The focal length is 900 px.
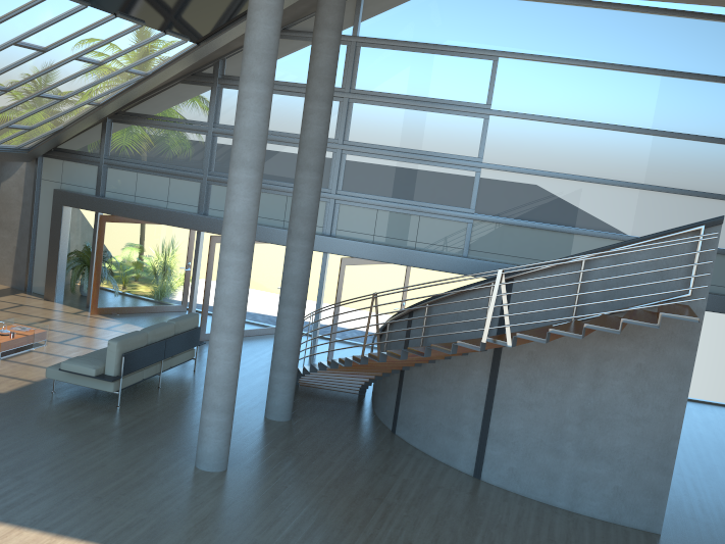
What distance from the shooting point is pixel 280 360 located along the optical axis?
12374mm

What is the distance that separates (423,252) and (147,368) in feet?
17.2

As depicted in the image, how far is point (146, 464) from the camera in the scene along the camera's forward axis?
33.3 ft

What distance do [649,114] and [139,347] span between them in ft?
29.6

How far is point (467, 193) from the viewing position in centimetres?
1565

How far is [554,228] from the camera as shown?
608 inches

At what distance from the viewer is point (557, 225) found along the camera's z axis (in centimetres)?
1550

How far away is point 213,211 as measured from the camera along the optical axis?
16827 mm

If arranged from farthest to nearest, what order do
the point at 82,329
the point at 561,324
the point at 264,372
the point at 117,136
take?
1. the point at 117,136
2. the point at 82,329
3. the point at 264,372
4. the point at 561,324

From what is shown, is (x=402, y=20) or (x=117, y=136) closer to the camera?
(x=402, y=20)

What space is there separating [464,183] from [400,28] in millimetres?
2874

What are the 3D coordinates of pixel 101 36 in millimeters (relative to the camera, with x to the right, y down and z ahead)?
(-3802, -3431, 13038)

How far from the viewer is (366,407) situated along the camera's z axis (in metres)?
13.8

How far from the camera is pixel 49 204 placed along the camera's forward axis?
18409 millimetres

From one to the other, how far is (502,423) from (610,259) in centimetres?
238

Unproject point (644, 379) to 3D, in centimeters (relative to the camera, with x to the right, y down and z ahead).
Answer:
(316, 120, 1028)

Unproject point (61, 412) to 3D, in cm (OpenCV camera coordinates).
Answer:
(-388, 182, 1148)

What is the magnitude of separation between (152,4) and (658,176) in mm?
8549

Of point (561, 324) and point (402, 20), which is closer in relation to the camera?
point (561, 324)

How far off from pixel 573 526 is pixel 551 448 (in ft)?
3.06

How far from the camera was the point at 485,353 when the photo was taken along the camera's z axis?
11.3 m

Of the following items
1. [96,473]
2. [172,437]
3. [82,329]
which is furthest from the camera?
[82,329]
